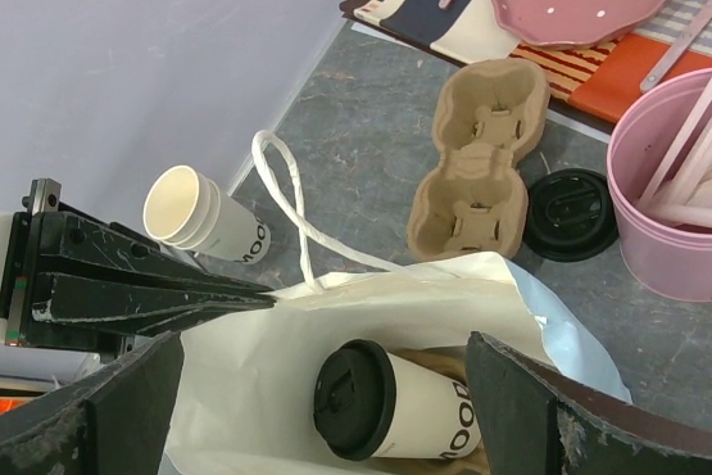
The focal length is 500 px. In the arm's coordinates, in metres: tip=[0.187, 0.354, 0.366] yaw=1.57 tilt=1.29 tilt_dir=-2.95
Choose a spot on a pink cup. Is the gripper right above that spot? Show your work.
Pink cup: at (695, 263)
Spot straight below the gripper: (545, 423)
Offset right in the image ~ 0.122 m
Offset up in the image ~ 0.083 m
Image right, in the arm's axes = (cos(yaw), sin(yaw)) = (cos(1.57), sin(1.57)) = (0.001, 1.000)
Image up, in the arm's axes = (-sin(yaw), cos(yaw)) = (-1.000, 0.001)
Move = offset right * image right + offset up * image up = 0.122 * (0.001, 1.000) + 0.083 * (-1.000, 0.001) = (-0.083, 0.122) m
Goal = tip + move = (0.187, 0.354) + (-0.083, 0.122) = (0.104, 0.476) m
Length of the move = sqrt((-0.083)**2 + 0.122**2) = 0.148 m
Lined up (within 0.02 m)? 0.148 >= 0.02, so no
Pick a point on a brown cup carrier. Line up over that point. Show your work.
Brown cup carrier: at (470, 203)
Spot straight below the gripper: (545, 423)
Offset right in the image ~ -0.036 m
Offset up in the image ~ 0.212 m
Image right, in the arm's axes = (cos(yaw), sin(yaw)) = (cos(1.57), sin(1.57)) = (0.001, 1.000)
Image up, in the arm's axes = (-sin(yaw), cos(yaw)) = (-1.000, 0.001)
Move = offset right * image right + offset up * image up = -0.036 * (0.001, 1.000) + 0.212 * (-1.000, 0.001) = (-0.212, -0.036) m
Goal = tip + move = (0.187, 0.354) + (-0.212, -0.036) = (-0.025, 0.318) m
Length of the move = sqrt((-0.212)**2 + (-0.036)**2) = 0.215 m
Lined up to begin with (within 0.02 m)? 0.215 >= 0.02, so no
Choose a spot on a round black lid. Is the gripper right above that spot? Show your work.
Round black lid: at (570, 218)
Spot straight below the gripper: (545, 423)
Offset right in the image ~ 0.050 m
Offset up in the image ~ 0.172 m
Image right, in the arm's axes = (cos(yaw), sin(yaw)) = (cos(1.57), sin(1.57)) = (0.001, 1.000)
Image up, in the arm's axes = (-sin(yaw), cos(yaw)) = (-1.000, 0.001)
Move = offset right * image right + offset up * image up = 0.050 * (0.001, 1.000) + 0.172 * (-1.000, 0.001) = (-0.172, 0.050) m
Goal = tip + move = (0.187, 0.354) + (-0.172, 0.050) = (0.015, 0.404) m
Length of the move = sqrt((-0.172)**2 + 0.050**2) = 0.179 m
Lined up (within 0.02 m)? 0.179 >= 0.02, so no
